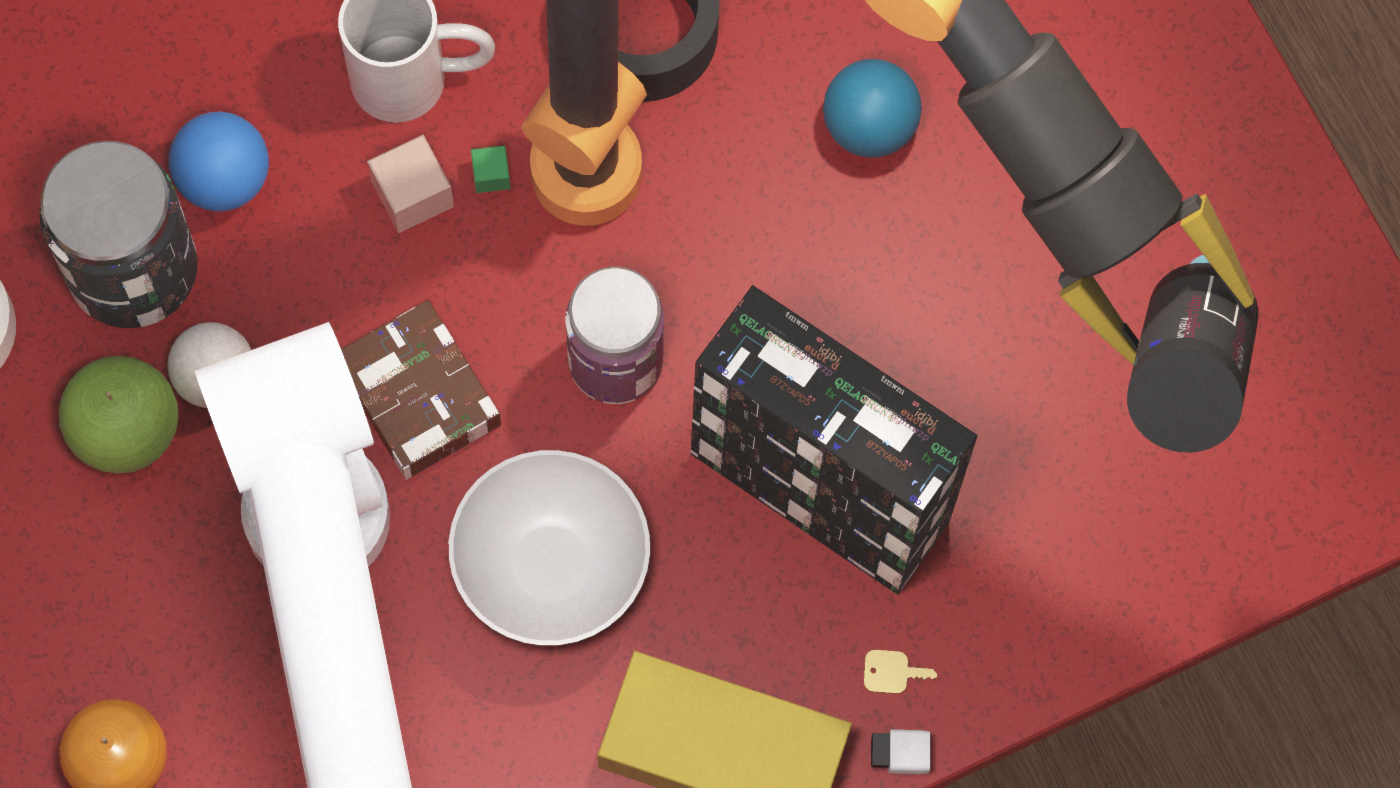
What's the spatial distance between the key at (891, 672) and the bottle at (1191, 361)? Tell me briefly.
About 1.4 feet apart.
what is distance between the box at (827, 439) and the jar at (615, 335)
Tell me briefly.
Somewhere around 0.6 feet.
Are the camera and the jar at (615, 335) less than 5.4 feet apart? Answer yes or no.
no
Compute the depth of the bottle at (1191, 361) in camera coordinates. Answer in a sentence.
The depth is 6.4 feet.
